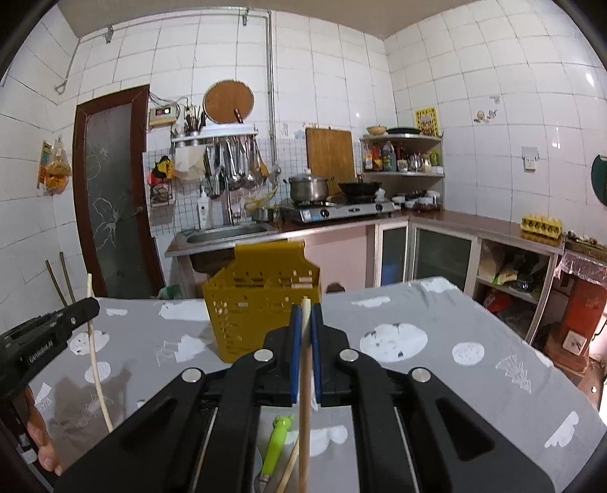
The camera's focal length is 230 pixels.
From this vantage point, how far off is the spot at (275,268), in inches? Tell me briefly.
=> The spot at (275,268) lies at roughly 13.5 in from the camera.
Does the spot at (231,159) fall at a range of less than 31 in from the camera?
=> Nope.
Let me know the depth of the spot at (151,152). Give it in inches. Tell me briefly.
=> The spot at (151,152) lies at roughly 48.8 in from the camera.
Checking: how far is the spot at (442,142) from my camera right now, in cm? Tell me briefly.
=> Along the camera's viewing axis, the spot at (442,142) is 162.8 cm out.
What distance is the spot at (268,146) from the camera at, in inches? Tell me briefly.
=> The estimated depth of the spot at (268,146) from the camera is 61.9 in.
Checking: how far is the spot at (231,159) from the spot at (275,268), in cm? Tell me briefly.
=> The 3D distance between the spot at (231,159) and the spot at (275,268) comes to 130.1 cm.
